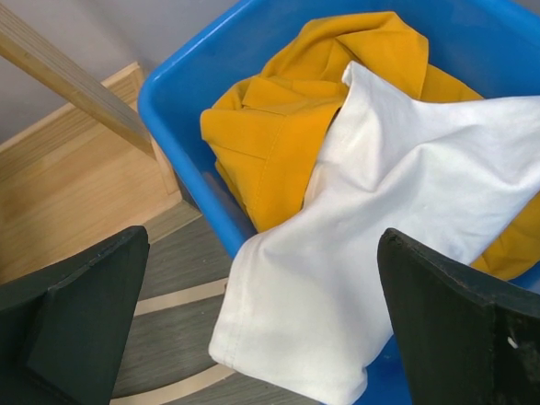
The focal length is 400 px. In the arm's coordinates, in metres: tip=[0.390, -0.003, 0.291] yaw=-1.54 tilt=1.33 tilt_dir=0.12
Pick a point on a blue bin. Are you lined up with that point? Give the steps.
Blue bin: at (498, 48)
Where the gripper would land if lowered vertically: (327, 298)
Gap right in the image: about 0.155 m
Gap up in the image: about 0.207 m
Image right, in the arm's axes = (cos(yaw), sin(yaw)) = (cos(-1.54), sin(-1.54)) = (0.031, -1.000)
Image up, in the arm's axes = (-sin(yaw), cos(yaw)) = (1.000, 0.031)
Move = gap right * image right + gap up * image up = 0.155 * (0.031, -1.000) + 0.207 * (1.000, 0.031) = (0.212, -0.149) m
Goal = tip + move = (0.390, -0.003) + (0.212, -0.149) = (0.602, -0.152) m
Distance to move = sqrt(0.212^2 + (-0.149)^2) = 0.259 m
Lined up (within 0.02 m)? 0.259 >= 0.02, so no
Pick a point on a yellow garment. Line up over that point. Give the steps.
Yellow garment: at (265, 123)
Where the gripper would land if lowered vertically: (327, 298)
Gap right in the image: about -0.040 m
Gap up in the image: about 0.140 m
Image right, in the arm's axes = (cos(yaw), sin(yaw)) = (cos(-1.54), sin(-1.54)) = (0.031, -1.000)
Image up, in the arm's axes = (-sin(yaw), cos(yaw)) = (1.000, 0.031)
Move = gap right * image right + gap up * image up = -0.040 * (0.031, -1.000) + 0.140 * (1.000, 0.031) = (0.139, 0.044) m
Goal = tip + move = (0.390, -0.003) + (0.139, 0.044) = (0.529, 0.041) m
Distance to move = sqrt(0.139^2 + 0.044^2) = 0.146 m
Lined up already (within 0.02 m)? 0.146 >= 0.02, so no
